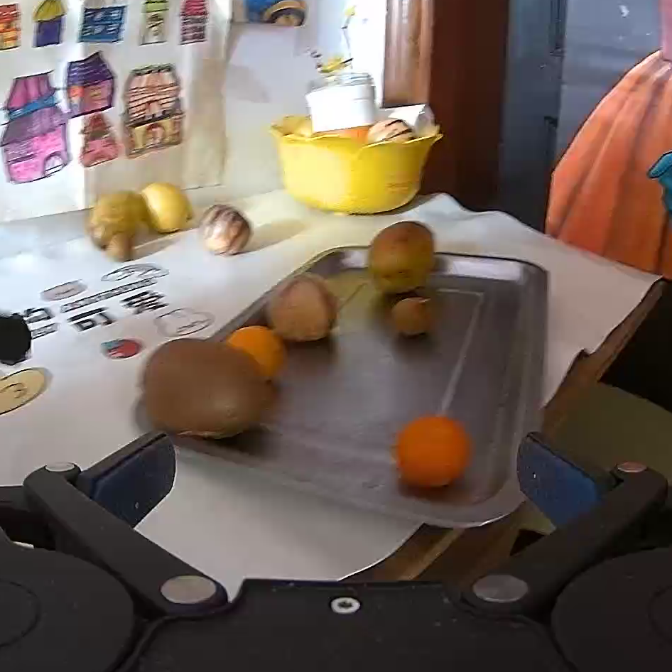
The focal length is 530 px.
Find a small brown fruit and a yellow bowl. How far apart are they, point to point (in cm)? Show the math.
Small brown fruit: pixel (302, 307), depth: about 33.7 cm
Yellow bowl: pixel (329, 172), depth: about 57.0 cm
Difference across the image: about 14.8 cm
Depth difference = 57.0 - 33.7 = 23.3 cm
Straight-line distance = sqrt(difference across the image^2 + depth difference^2) = sqrt(14.8^2 + 23.3^2) = 27.6 cm
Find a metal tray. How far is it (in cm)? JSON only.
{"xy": [353, 388], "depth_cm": 30.5}
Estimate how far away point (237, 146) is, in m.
0.64
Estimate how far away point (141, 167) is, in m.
0.55
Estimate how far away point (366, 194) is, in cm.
58.7
